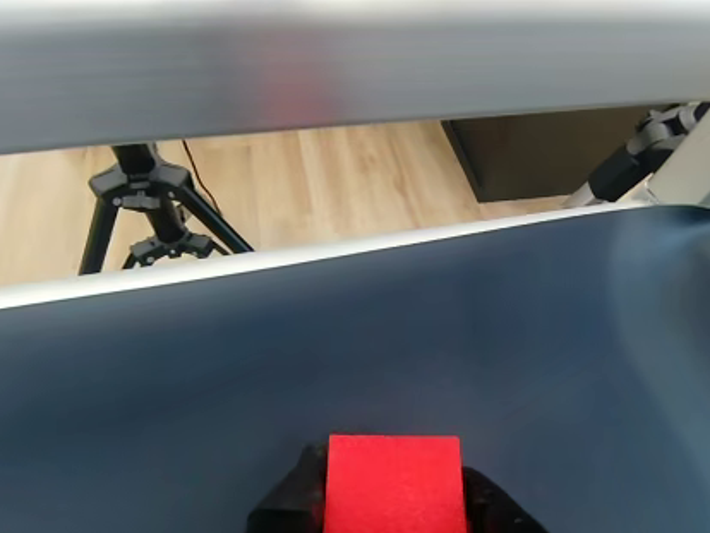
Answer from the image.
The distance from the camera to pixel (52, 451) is 14 cm.
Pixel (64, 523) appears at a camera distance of 13 cm.
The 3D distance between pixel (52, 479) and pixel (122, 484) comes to 2 cm.
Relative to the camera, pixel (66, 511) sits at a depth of 13 cm.
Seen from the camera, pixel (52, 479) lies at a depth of 13 cm.
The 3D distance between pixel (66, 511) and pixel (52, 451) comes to 2 cm.
